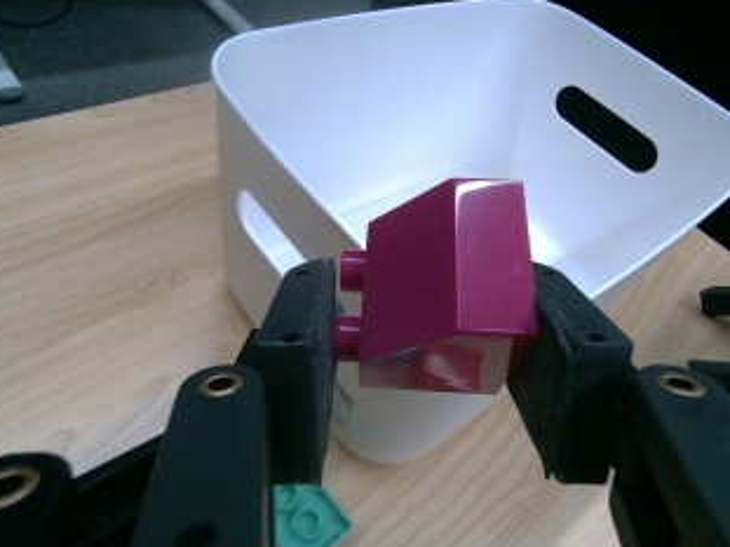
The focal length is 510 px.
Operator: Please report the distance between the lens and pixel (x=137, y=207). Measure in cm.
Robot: I'd estimate 34.0 centimetres.
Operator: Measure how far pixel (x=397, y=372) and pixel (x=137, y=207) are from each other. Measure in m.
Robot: About 0.299 metres.
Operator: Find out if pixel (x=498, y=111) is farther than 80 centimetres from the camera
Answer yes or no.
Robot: No.
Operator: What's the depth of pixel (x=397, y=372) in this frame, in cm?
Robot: The camera is 9.4 centimetres from pixel (x=397, y=372).
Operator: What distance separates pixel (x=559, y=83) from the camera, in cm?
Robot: 35.1 centimetres or so.
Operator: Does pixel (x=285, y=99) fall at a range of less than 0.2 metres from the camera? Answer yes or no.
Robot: No.
